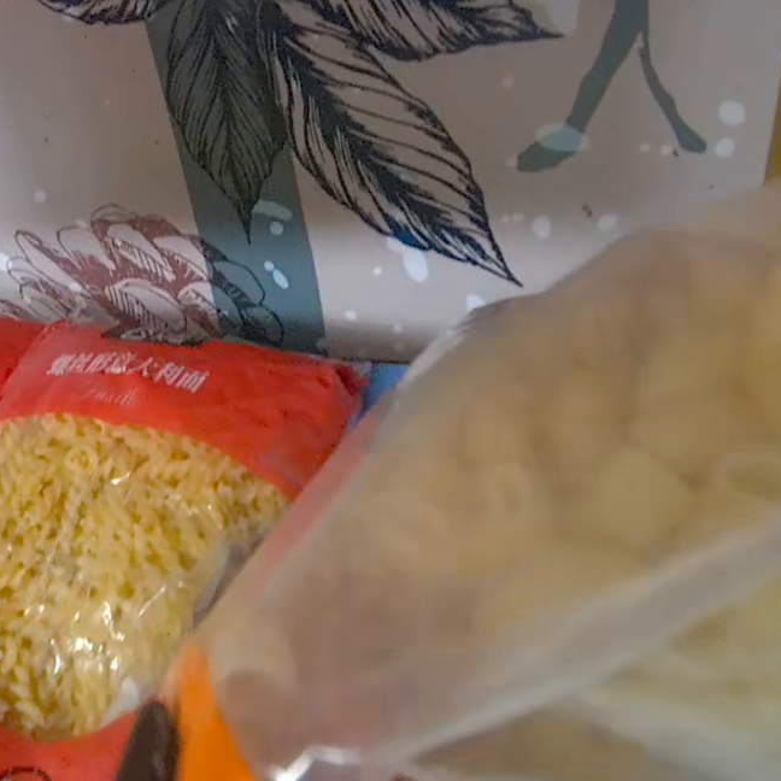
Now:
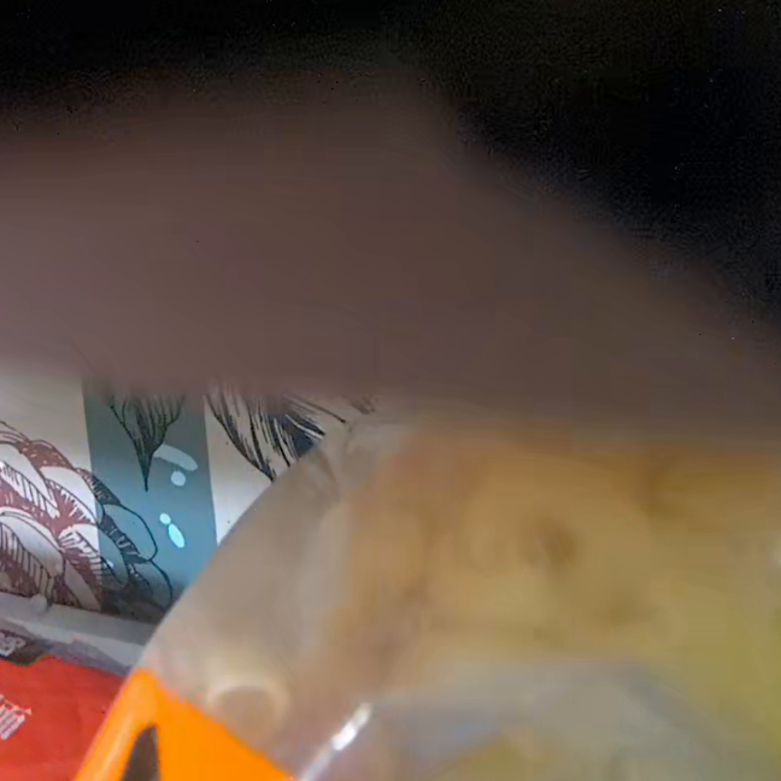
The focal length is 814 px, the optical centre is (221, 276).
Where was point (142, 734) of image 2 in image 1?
on the gripper
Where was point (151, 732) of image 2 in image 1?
on the gripper
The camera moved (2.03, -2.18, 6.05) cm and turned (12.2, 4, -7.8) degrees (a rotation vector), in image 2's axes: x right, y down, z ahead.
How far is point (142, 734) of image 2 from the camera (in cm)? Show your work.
Match in image 1: it moves with the camera, so can't triangulate
Estimated depth ≈ 8.1 cm
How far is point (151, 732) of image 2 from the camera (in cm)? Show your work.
Match in image 1: it moves with the camera, so can't triangulate
Estimated depth ≈ 8.0 cm
